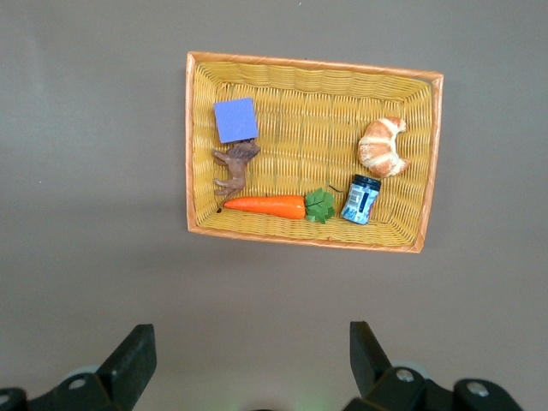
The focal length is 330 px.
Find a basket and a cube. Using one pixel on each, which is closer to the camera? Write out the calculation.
Basket: pixel (317, 107), depth ≈ 56.5 cm
Cube: pixel (235, 115), depth ≈ 50.8 cm
Compare the depths: 50.8 < 56.5
Closer: cube
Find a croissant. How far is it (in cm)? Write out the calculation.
Pixel: (378, 154)
Edges: (380, 119), (385, 177)
Apparent span = √((385 - 380)² + (177 - 119)²) = 58 px
Physical span ≈ 9.5 cm
Distance = focal length × physical span / apparent span = 330 × 9.5 / 58 = 54.1 cm
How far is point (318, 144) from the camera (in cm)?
57.7
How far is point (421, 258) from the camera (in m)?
0.610
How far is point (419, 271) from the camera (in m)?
0.614
